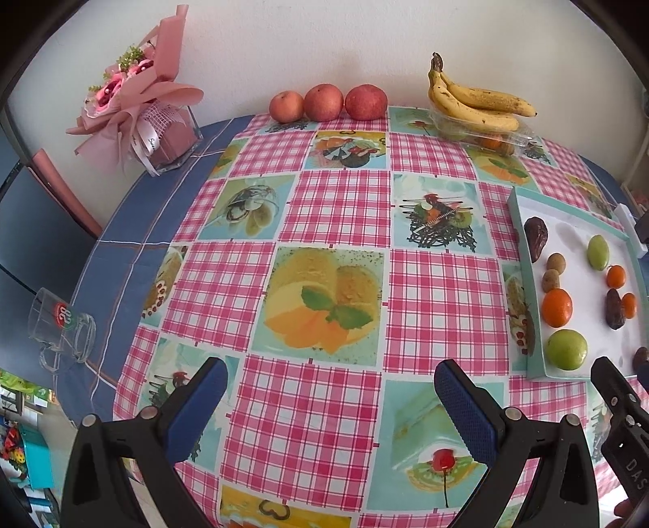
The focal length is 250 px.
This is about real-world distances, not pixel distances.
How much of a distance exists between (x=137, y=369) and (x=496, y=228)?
461 mm

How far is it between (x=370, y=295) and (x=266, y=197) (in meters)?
0.192

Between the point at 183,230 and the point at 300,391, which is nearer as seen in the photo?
the point at 300,391

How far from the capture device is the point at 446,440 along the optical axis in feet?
0.518

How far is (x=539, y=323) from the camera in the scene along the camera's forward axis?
159 millimetres

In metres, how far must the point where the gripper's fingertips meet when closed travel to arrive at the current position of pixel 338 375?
0.079

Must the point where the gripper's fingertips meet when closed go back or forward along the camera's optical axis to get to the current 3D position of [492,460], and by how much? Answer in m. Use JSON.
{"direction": "back", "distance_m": 0.081}

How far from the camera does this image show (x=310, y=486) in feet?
0.501

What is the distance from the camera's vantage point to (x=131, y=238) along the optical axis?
0.329m

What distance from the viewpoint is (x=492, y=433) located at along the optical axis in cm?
5.4

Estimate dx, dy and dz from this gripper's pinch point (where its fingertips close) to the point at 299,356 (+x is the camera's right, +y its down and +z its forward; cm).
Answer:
(-2.5, 2.7, 8.0)

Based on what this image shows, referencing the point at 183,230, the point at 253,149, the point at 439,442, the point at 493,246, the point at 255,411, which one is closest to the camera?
the point at 439,442

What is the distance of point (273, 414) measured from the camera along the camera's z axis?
188 millimetres

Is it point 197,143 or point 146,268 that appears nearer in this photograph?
point 146,268

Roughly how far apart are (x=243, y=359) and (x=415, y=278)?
0.592 ft

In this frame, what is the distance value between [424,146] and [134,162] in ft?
2.102

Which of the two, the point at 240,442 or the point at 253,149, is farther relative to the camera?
the point at 253,149

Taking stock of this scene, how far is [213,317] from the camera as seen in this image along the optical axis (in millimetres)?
238

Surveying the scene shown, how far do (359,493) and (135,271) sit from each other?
0.391 metres

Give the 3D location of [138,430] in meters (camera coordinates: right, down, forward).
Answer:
(-0.059, 0.045, 0.050)

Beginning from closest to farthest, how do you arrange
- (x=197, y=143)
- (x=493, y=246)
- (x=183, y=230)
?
1. (x=493, y=246)
2. (x=183, y=230)
3. (x=197, y=143)

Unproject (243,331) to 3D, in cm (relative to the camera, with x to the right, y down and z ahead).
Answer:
(-8.2, 4.4, 22.8)

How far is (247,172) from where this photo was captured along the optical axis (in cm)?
34.0

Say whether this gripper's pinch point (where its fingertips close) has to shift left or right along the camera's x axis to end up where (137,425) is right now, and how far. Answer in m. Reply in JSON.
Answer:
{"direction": "left", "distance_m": 0.061}

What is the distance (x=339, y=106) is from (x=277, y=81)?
17.4cm

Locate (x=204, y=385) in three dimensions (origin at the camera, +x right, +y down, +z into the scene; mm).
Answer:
(-47, 38, 82)

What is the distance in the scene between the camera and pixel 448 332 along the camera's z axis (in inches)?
7.94
